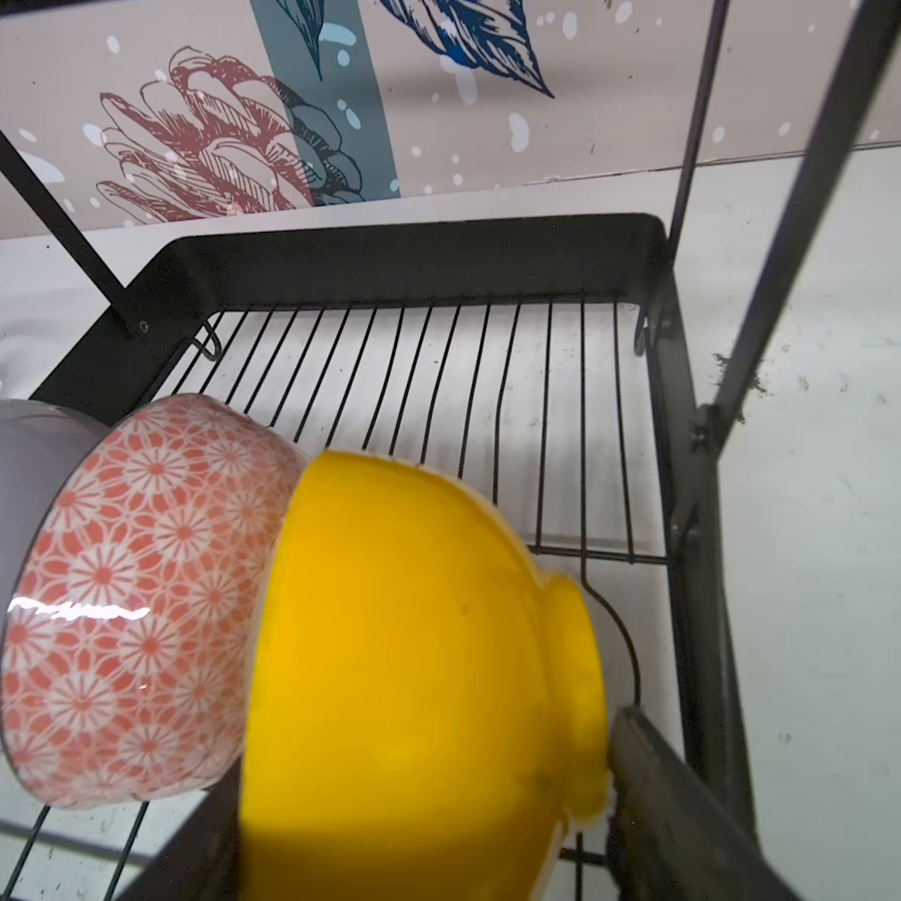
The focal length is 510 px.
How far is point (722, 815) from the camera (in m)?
0.07
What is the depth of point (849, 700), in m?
0.18
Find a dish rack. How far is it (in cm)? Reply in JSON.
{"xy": [482, 348], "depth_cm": 30.3}
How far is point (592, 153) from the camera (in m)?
0.44
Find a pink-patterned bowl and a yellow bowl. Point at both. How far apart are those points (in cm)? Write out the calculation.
Pink-patterned bowl: at (141, 580), depth ≈ 11.9 cm
Yellow bowl: at (426, 771), depth ≈ 6.9 cm
Gap across the image ≈ 7.1 cm
Depth gap = 11.9 − 6.9 = 5.0 cm
Straight-line distance = √(gap across the image² + depth gap²) = √(7.1² + 5.0²) = 8.7 cm
